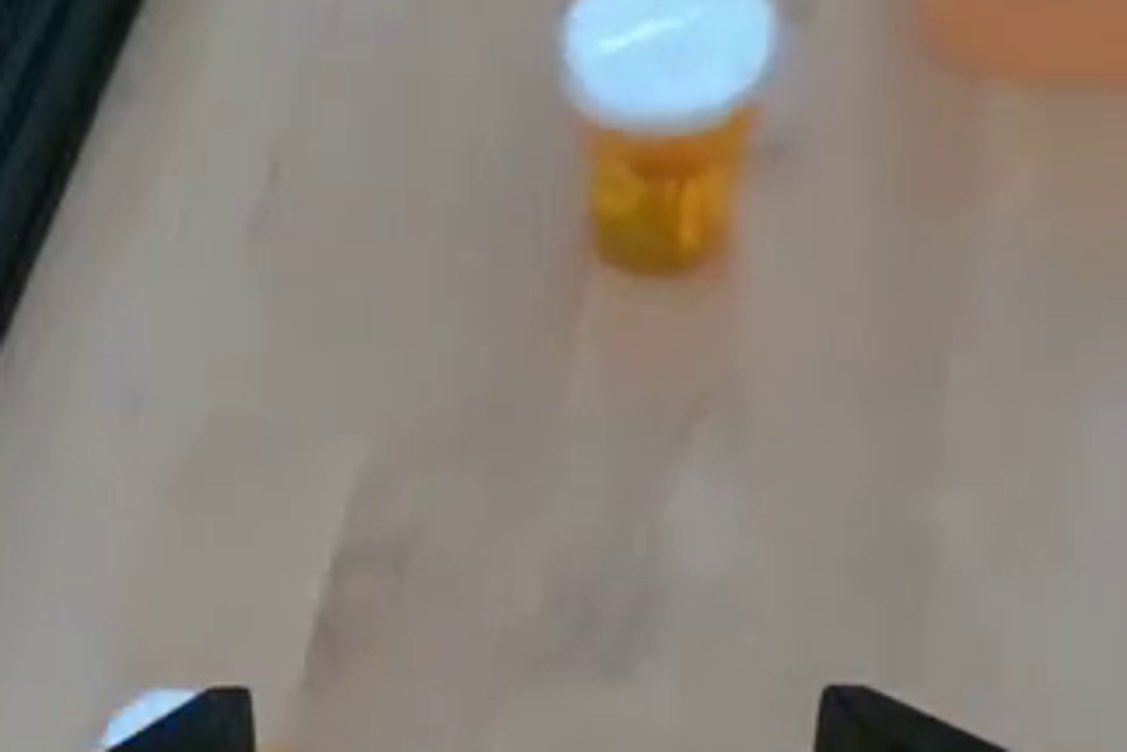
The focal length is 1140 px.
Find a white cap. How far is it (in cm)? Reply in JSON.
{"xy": [677, 22], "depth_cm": 24.2}
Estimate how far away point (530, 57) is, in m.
0.327
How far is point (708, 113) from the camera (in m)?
0.236
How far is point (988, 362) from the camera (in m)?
0.276
